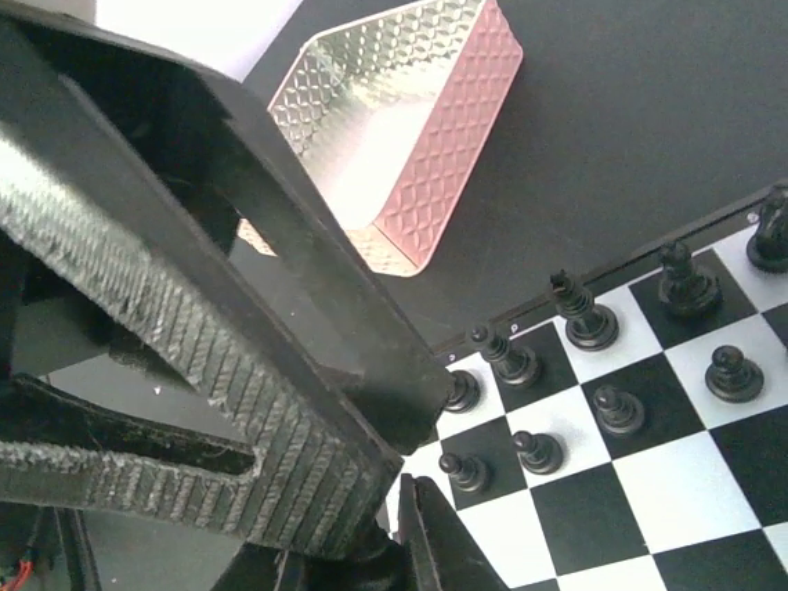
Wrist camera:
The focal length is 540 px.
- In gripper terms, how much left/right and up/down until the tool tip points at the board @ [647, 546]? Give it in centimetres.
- 9.5 centimeters right, then 6.9 centimeters down
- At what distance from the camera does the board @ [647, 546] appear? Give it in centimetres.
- 17.2 centimeters
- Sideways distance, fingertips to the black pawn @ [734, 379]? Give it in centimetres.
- 12.1 centimeters right
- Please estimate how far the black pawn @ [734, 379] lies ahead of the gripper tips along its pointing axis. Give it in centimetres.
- 7.5 centimeters
